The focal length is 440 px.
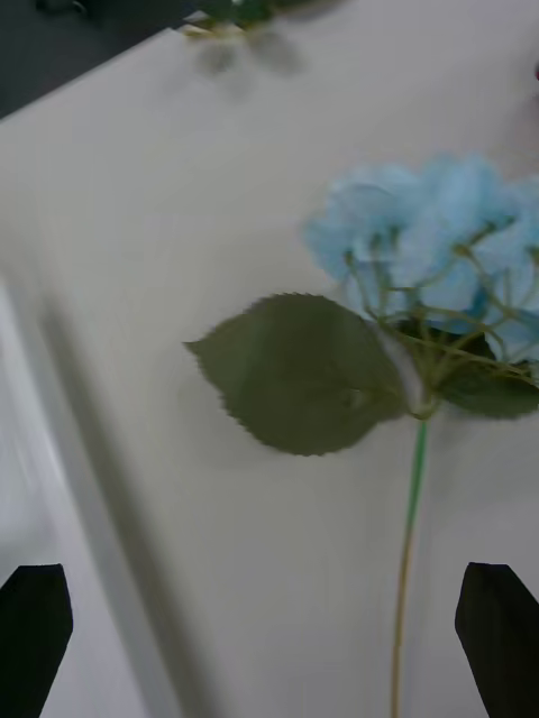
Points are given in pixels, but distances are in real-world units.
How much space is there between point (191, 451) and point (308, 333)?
0.298 ft

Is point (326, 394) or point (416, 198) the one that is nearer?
point (416, 198)

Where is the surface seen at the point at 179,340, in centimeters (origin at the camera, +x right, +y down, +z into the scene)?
(-5.2, -1.1, 26.3)

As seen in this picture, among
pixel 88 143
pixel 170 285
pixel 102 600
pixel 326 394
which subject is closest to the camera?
pixel 102 600

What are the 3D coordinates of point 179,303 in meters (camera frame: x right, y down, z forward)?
(-0.054, -0.034, 0.271)

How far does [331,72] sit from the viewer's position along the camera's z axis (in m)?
0.309

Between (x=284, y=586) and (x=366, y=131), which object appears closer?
(x=284, y=586)

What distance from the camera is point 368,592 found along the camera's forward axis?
0.669 feet

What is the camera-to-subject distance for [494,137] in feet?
0.885

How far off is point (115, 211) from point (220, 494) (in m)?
0.205

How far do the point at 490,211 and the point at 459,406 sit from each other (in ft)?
0.311

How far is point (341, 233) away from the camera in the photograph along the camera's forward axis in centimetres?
21.2

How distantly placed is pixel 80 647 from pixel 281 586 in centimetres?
10.4

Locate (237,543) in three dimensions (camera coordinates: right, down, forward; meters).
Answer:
(-0.015, 0.093, 0.221)

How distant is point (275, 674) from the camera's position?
20.0 cm

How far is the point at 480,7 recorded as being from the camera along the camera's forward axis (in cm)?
30.4

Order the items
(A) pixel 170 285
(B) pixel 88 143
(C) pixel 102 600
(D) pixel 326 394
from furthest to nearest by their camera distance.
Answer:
(B) pixel 88 143, (A) pixel 170 285, (D) pixel 326 394, (C) pixel 102 600

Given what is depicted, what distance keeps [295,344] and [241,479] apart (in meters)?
0.078

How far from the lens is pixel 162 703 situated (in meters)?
0.178

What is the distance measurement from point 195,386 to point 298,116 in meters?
0.200

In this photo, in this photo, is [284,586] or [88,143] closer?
[284,586]

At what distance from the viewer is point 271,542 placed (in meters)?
0.218

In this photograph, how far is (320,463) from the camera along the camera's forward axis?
0.226 m
